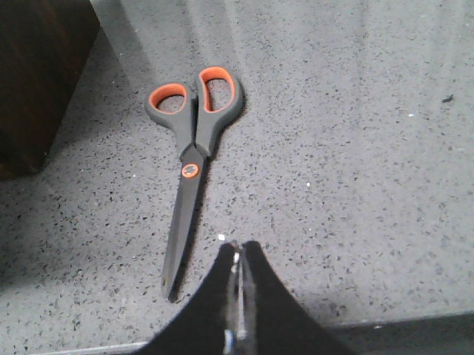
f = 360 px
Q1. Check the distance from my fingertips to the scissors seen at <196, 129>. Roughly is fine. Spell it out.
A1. Six inches.

